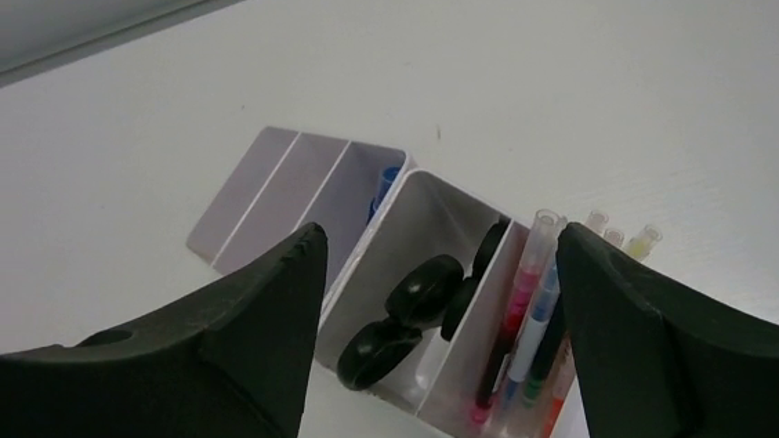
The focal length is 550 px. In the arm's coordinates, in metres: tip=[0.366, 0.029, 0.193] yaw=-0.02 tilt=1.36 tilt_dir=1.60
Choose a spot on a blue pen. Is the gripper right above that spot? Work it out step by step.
Blue pen: at (547, 292)
Going straight down, the gripper lands at: (511, 329)
Offset right in the picture ≈ 0.021 m
Offset up in the picture ≈ 0.007 m
Picture right, in the arm's axes = (cos(yaw), sin(yaw)) = (cos(-0.02), sin(-0.02)) = (1.000, -0.020)
Picture up, in the arm's axes = (-sin(yaw), cos(yaw)) = (0.020, 1.000)
Move = offset right × picture right + offset up × picture up = 0.021 × (1.000, -0.020) + 0.007 × (0.020, 1.000) = (0.021, 0.007) m
Target = tip + move = (0.366, 0.029) + (0.021, 0.007) = (0.387, 0.036) m
Distance to move = √(0.021² + 0.007²) = 0.022 m
Lined up (within 0.02 m)? 0.022 ≥ 0.02, so no
